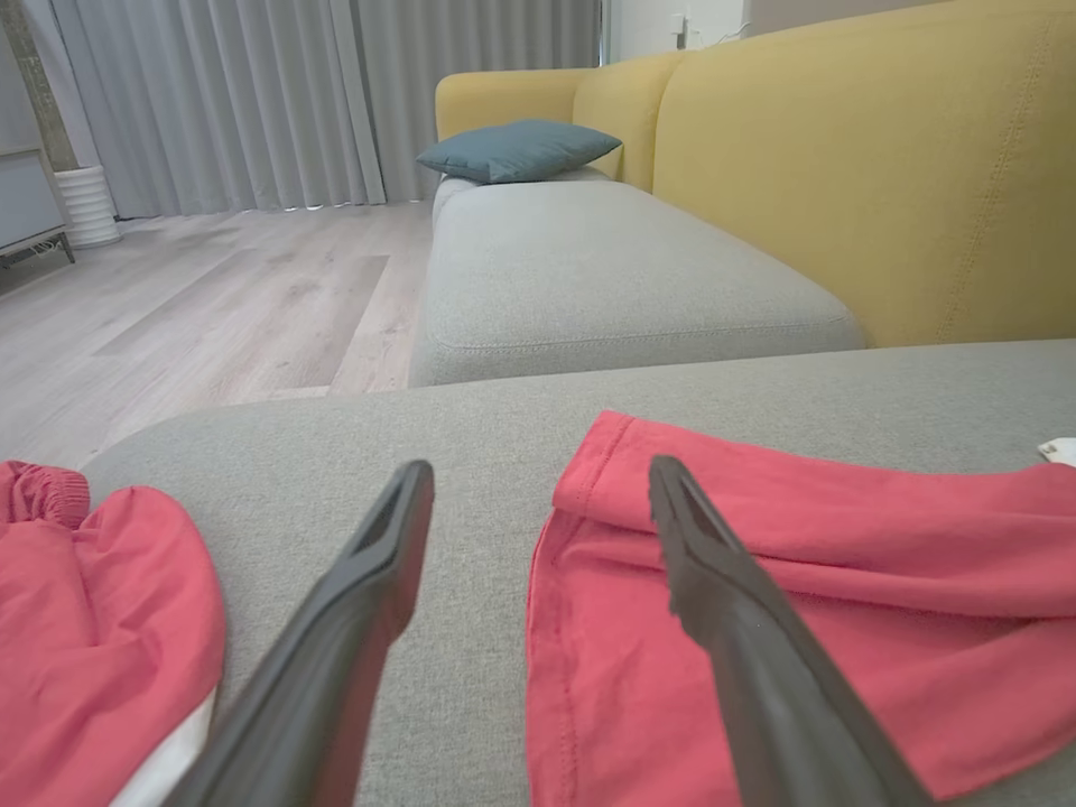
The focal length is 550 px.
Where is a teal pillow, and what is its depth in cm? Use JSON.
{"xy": [525, 149], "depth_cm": 159.3}
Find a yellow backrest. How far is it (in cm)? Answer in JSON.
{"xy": [954, 149], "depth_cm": 57.0}
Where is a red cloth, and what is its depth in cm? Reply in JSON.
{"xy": [1023, 601], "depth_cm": 20.3}
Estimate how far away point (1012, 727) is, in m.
0.177
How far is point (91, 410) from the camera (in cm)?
122.6
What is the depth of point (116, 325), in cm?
170.0
